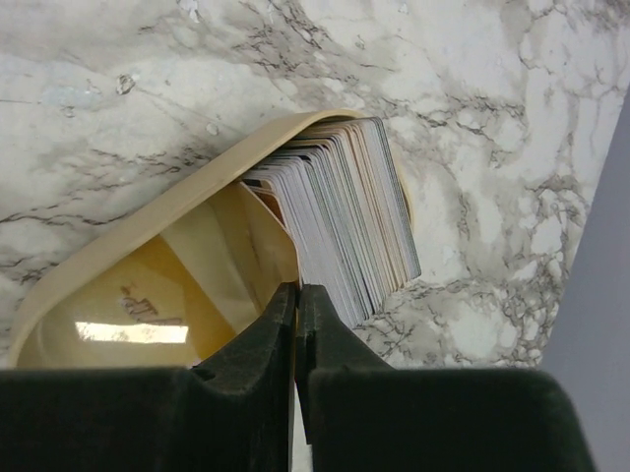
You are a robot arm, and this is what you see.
Q1. distance from camera to point (403, 61), in centimetres? Just the number.
A1. 26.3

Q2. Tell me the distance from the camera to point (92, 101). Measure in centimetres. Just the number.
A2. 17.4

Q3. Could you check which is nearer to the camera, point (356, 125) or point (518, 168)?
A3. point (356, 125)

Q4. Which one's further back, point (14, 216) or point (605, 429)?
A4. point (605, 429)

Q5. Can you measure point (346, 244) to point (518, 168), in centimetres? Just the number.
A5. 23.8

Q6. camera to point (346, 244) distance pls
Measure in centimetres. Just the number.
A6. 19.0

